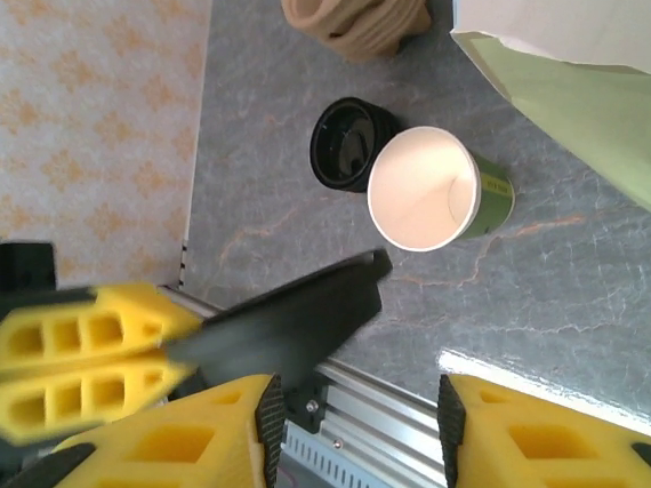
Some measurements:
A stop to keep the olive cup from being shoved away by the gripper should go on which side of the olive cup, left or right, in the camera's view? right
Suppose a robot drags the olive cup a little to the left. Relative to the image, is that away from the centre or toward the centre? toward the centre
